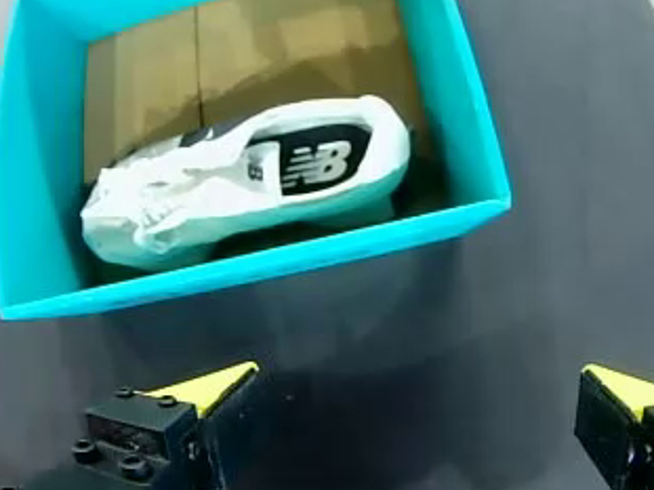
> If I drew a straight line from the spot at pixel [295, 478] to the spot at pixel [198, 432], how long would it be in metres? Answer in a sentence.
In the real scene, the spot at pixel [295, 478] and the spot at pixel [198, 432] are separated by 0.341 m, point to point.
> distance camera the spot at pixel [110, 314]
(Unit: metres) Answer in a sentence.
From where the picture was taken, the spot at pixel [110, 314] is about 0.405 m away.
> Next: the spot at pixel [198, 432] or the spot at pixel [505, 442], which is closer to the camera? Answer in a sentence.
Between the spot at pixel [198, 432] and the spot at pixel [505, 442], the one that comes first in depth is the spot at pixel [198, 432].
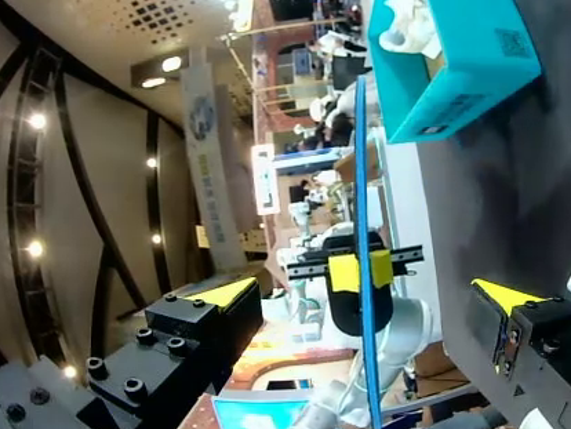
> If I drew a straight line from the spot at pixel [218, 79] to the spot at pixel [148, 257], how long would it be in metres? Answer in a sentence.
In the real scene, the spot at pixel [218, 79] and the spot at pixel [148, 257] are separated by 4.298 m, point to point.
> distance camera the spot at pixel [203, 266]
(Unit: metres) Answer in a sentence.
From where the picture was taken, the spot at pixel [203, 266] is about 7.367 m away.
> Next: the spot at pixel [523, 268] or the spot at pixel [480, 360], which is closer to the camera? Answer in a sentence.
Between the spot at pixel [523, 268] and the spot at pixel [480, 360], the one that comes first in depth is the spot at pixel [523, 268].
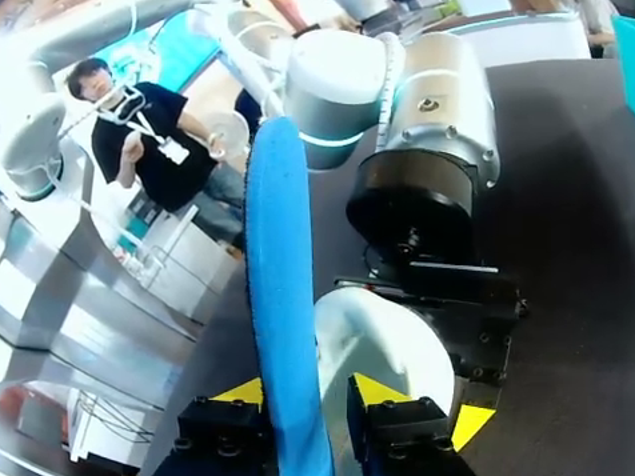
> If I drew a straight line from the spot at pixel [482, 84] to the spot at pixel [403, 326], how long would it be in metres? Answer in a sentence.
In the real scene, the spot at pixel [482, 84] and the spot at pixel [403, 326] are separated by 0.229 m, point to point.
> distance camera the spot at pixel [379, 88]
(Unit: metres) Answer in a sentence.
From where the picture was taken, the spot at pixel [379, 88] is about 0.226 m away.
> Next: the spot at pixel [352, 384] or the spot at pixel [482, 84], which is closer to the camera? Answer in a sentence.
Between the spot at pixel [352, 384] and the spot at pixel [482, 84], the one that comes first in depth is the spot at pixel [352, 384].
